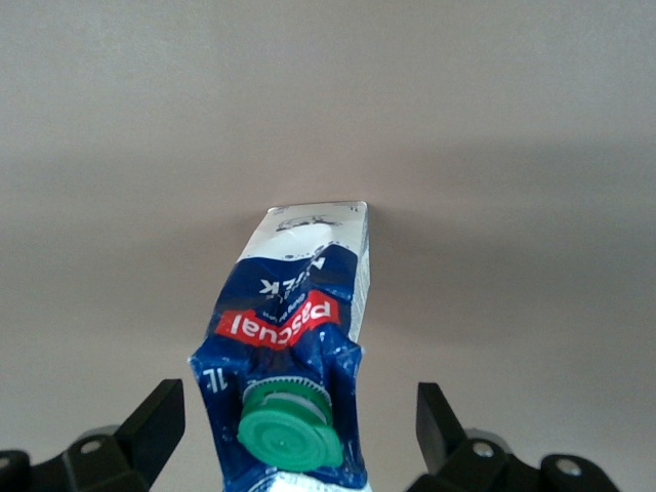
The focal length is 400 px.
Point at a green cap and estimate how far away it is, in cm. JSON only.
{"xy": [288, 433], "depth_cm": 12.3}
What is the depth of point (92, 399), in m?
0.38
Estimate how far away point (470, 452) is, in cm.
10.3
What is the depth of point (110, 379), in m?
0.37
